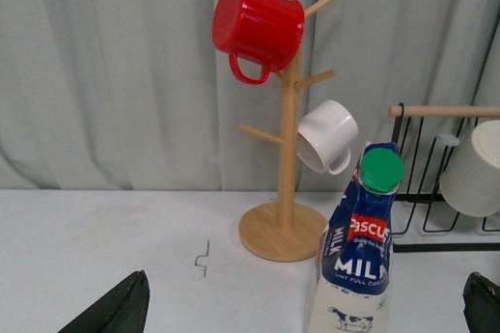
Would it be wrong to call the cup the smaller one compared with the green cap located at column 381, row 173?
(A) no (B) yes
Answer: (B) yes
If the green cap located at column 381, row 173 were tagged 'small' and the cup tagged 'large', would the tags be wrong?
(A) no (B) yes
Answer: (A) no
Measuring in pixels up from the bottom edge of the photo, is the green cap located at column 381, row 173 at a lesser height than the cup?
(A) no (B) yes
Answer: (B) yes
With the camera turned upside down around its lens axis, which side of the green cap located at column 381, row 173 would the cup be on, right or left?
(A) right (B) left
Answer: (A) right
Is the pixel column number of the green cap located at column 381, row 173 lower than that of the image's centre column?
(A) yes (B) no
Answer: (B) no
